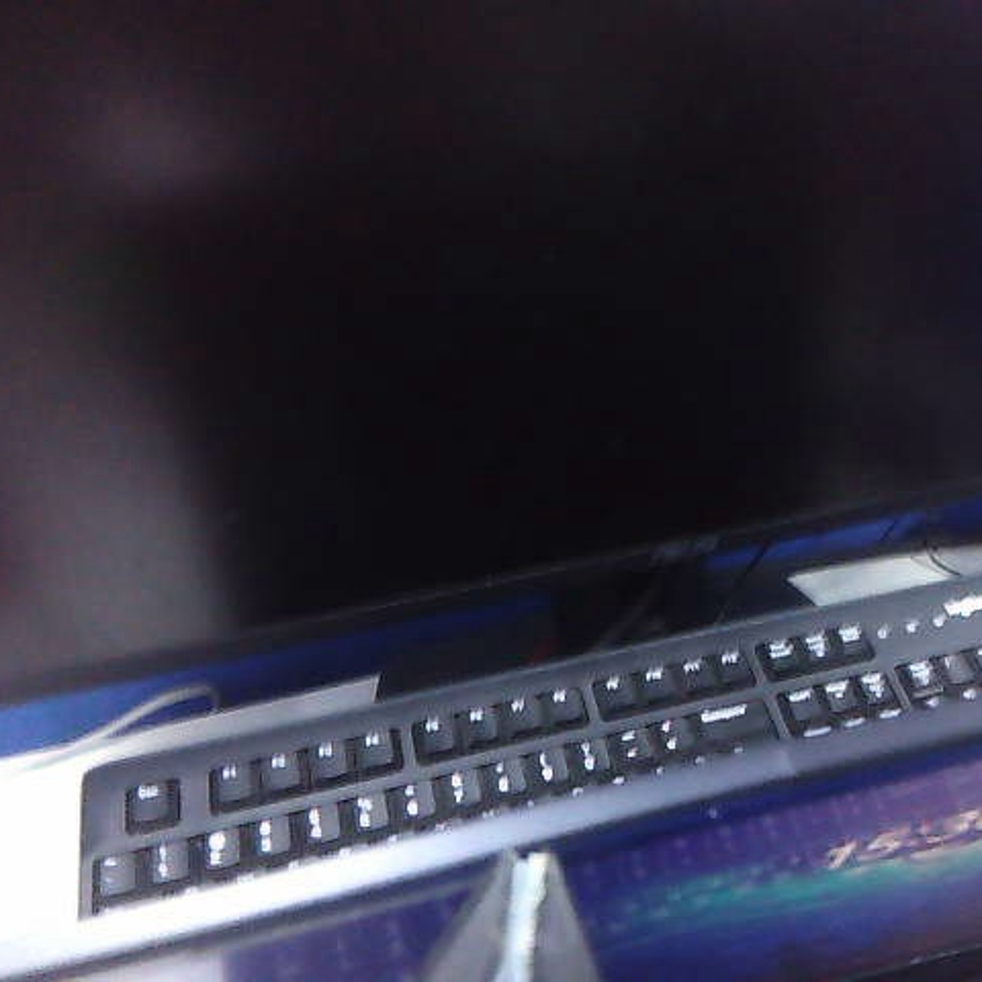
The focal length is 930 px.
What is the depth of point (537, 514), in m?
0.349
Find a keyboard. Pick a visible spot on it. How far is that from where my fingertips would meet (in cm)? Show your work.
Where the fingertips would meet: pixel (525, 866), depth ≈ 9.5 cm
Keyboard: pixel (811, 690), depth ≈ 43.1 cm
Ahead = object depth - fingertip depth = 43.1 - 9.5 = 33.6 cm
Right of the fingertips ≈ 9.9 cm
Down from the fingertips ≈ 5.3 cm
Distance = √(ahead² + right² + down²) = √(33.6² + 9.9² + 5.3²) = 35.4 cm
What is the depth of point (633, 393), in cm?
33.3
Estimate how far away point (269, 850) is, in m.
0.367
